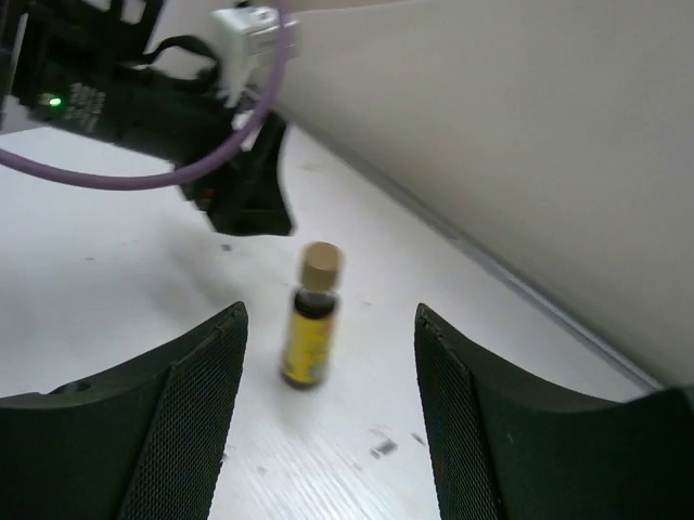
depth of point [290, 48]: 30cm
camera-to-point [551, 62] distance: 44cm
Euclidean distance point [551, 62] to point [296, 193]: 34cm
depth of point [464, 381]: 8cm
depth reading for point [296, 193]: 59cm
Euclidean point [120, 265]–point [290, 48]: 29cm
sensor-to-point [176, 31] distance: 71cm
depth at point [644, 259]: 45cm
